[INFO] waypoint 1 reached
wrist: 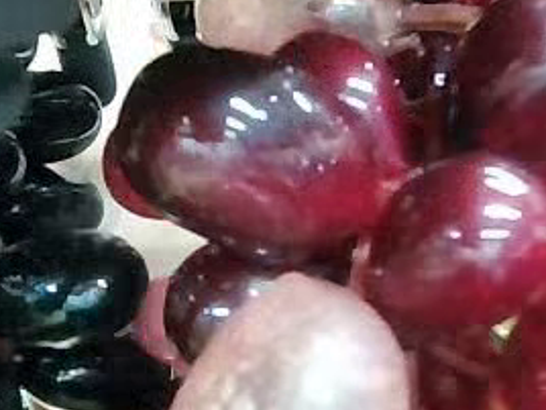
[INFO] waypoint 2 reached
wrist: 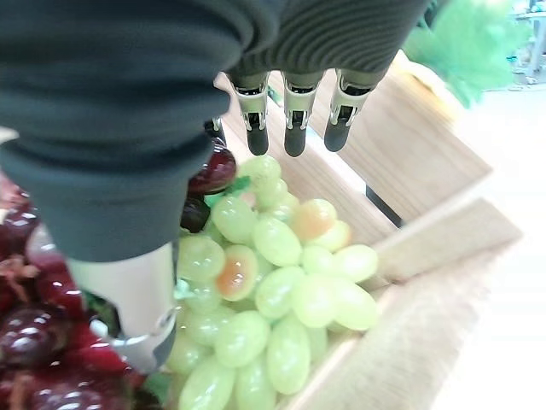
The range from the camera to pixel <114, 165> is 2.0 in.
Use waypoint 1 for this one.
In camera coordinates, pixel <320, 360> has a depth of 2.6 in.
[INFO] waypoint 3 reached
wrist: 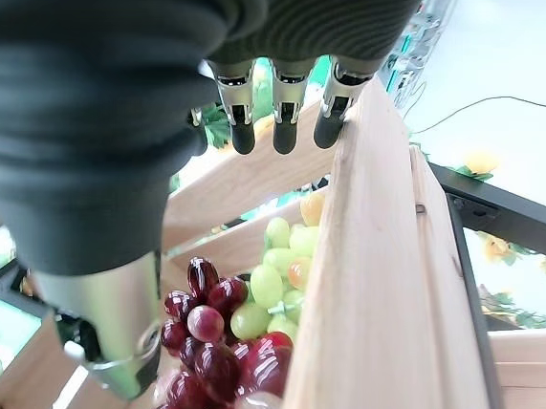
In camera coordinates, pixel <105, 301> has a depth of 3.0 in.
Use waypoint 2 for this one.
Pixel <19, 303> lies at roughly 4.1 in from the camera.
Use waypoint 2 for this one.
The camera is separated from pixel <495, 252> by 5.4 in.
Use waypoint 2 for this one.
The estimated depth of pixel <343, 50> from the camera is 2.9 in.
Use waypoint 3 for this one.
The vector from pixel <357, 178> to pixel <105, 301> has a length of 3.7 in.
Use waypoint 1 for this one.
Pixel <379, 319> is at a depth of 2.9 in.
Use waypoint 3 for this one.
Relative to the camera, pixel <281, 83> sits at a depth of 5.6 in.
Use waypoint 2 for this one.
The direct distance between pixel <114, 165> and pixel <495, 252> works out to 6.7 in.
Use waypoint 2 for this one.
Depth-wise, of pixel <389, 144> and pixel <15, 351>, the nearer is pixel <15, 351>.
